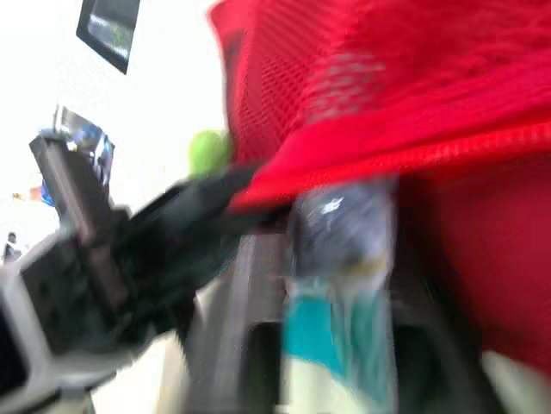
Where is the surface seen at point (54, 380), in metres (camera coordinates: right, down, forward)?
(-0.075, 0.059, 0.112)

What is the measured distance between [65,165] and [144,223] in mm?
40

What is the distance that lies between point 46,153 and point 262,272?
0.104m

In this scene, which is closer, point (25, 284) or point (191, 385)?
point (191, 385)

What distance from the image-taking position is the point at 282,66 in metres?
0.137

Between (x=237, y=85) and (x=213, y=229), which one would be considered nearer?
(x=213, y=229)

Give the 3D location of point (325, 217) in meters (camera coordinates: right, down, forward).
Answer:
(0.010, 0.002, 0.068)

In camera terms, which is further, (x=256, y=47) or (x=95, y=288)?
(x=256, y=47)

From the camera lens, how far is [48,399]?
0.453ft

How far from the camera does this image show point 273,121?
141 millimetres

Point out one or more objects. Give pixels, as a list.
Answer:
- teal packet (331, 284)

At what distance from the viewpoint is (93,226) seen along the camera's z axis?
0.113m

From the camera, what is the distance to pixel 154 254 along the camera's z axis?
0.110m

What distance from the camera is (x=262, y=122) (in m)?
0.147

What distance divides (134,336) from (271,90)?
0.360 ft

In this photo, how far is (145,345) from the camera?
12.7 cm

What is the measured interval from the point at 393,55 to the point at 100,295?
107 millimetres

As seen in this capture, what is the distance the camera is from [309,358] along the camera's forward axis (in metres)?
0.070
